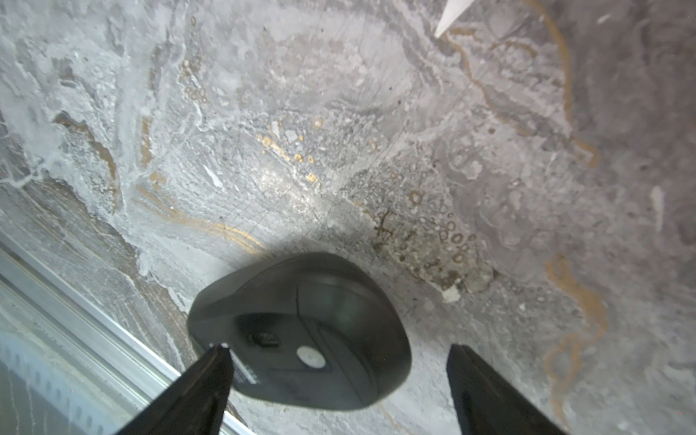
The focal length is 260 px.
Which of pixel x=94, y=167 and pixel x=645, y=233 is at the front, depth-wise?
Pixel x=645, y=233.

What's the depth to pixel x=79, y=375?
7.5 inches.

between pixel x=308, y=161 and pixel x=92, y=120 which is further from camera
Pixel x=92, y=120.

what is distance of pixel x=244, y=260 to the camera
4.9 inches.

